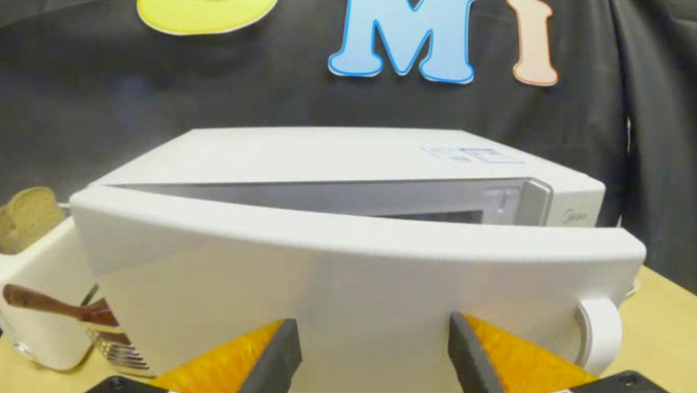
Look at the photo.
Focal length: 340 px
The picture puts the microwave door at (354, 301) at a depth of 14.7 cm.
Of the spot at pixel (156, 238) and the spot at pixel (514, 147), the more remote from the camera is the spot at pixel (514, 147).
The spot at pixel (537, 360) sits 9.3 cm from the camera.
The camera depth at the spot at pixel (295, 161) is 26.5 cm.
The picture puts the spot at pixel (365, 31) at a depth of 62.0 cm.
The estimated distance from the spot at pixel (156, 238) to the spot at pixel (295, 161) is 14.1 cm.
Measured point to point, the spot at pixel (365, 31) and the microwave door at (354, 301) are 65.8 cm apart.
